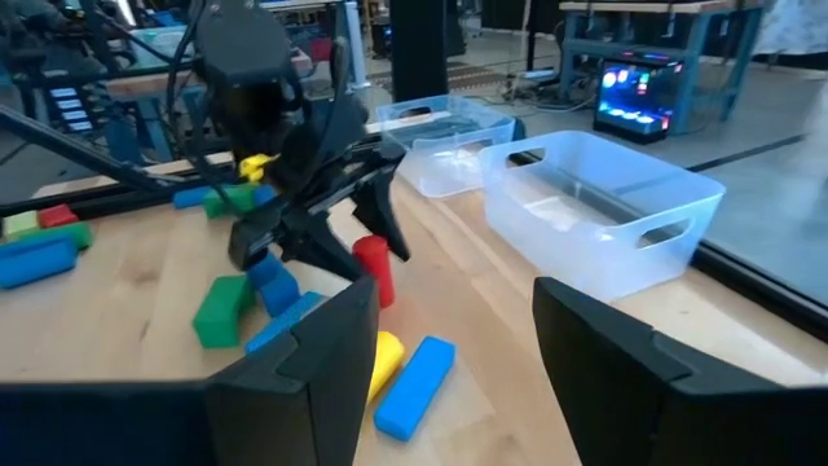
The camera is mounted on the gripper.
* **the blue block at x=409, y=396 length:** 7.7 cm
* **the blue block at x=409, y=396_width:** 2.6 cm
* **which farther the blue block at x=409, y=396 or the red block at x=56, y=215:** The red block
